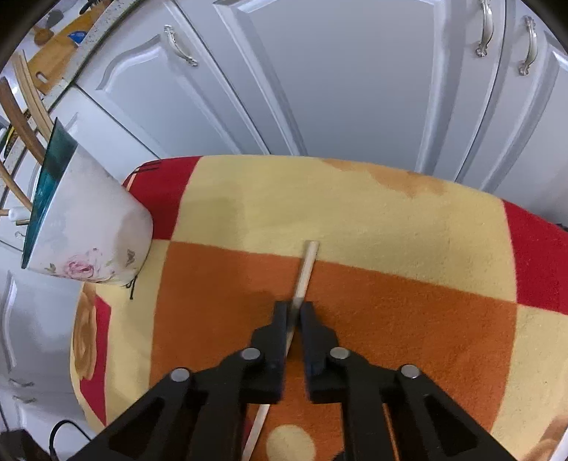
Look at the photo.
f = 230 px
Estimate how far the point at 324,290 lies from the point at 419,231 in the physical scene. In cm, please.
Taking depth into account, the point at 419,231 and the point at 324,290 are 6.7 cm apart.
Estimate how far the point at 151,158 lies from the point at 299,118 in the physical scene. In cm, please.
Taking depth into account, the point at 299,118 and the point at 151,158 are 56.9 cm apart.
Estimate how far the point at 298,135 lies from the point at 440,140 in the physical scene. In cm, please.
Taking depth into account, the point at 440,140 and the point at 298,135 are 28.9 cm apart.
In terms of distance to the camera, which is greater: the point at 419,231 or the point at 336,125?
Of the two, the point at 419,231 and the point at 336,125, the farther is the point at 336,125.
I need to know: is the point at 151,158 nearer the camera than the point at 440,140 is?
no
Which of the point at 324,290 and the point at 299,118 is at the front, depth-wise?
Out of the point at 324,290 and the point at 299,118, closest to the camera is the point at 324,290.
Guess how far the point at 298,135 is from the lens. In cm, please.
As far as I can tell, the point at 298,135 is 45.8 cm from the camera.
